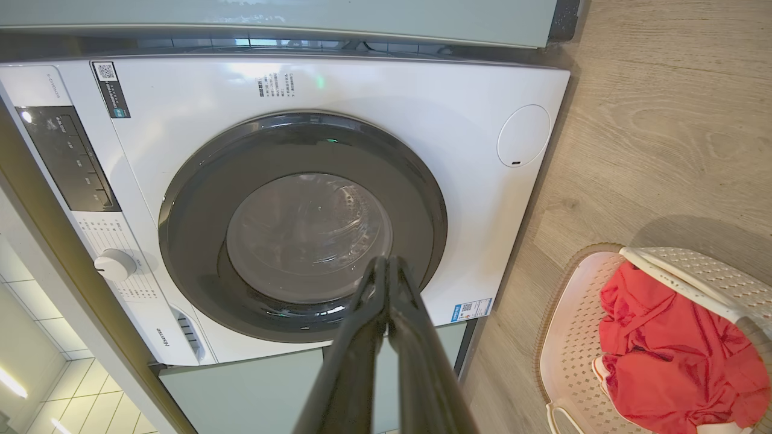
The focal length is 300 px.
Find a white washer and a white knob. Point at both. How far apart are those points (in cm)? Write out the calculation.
White washer: at (376, 152), depth ≈ 46.3 cm
White knob: at (113, 264), depth ≈ 47.9 cm
Difference in the image plane ≈ 47.0 cm
Depth difference = 47.9 - 46.3 = 1.6 cm
Total distance = √(difference in the image plane² + depth difference²) = √(47.0² + 1.6²) = 47.0 cm
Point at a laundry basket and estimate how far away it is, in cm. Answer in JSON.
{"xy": [703, 279], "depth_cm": 27.9}
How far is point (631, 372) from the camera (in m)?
0.396
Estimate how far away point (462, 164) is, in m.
0.549
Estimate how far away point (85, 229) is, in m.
0.460
